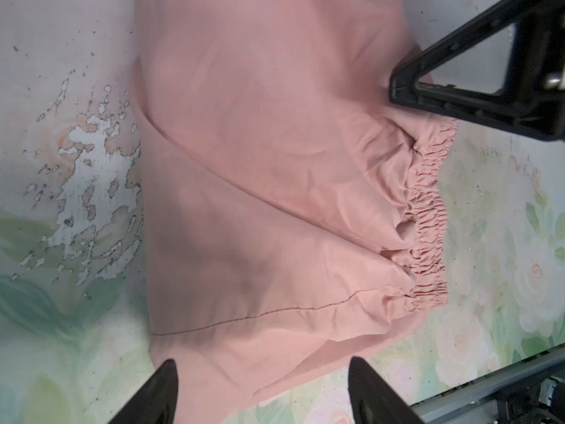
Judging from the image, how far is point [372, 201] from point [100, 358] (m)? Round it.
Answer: 0.23
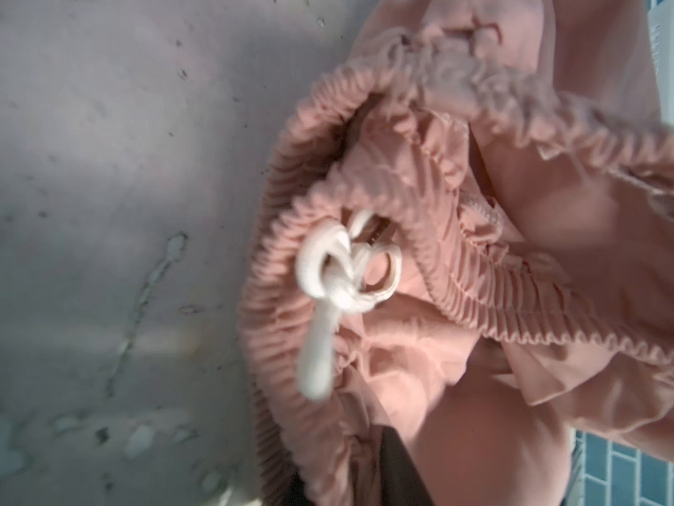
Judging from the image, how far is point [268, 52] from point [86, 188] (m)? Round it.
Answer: 0.07
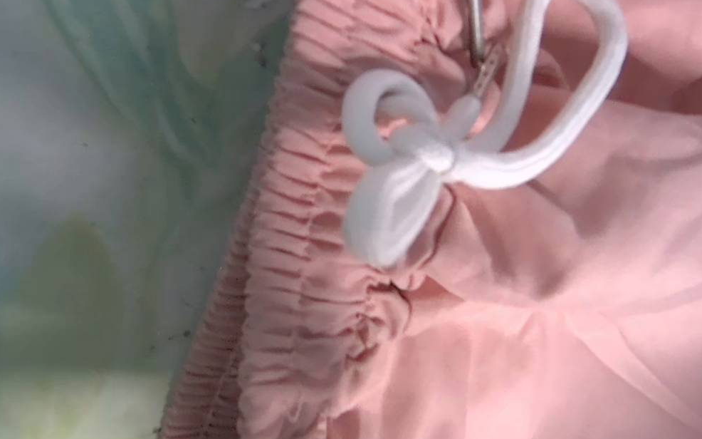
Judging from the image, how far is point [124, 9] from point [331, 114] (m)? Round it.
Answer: 0.04
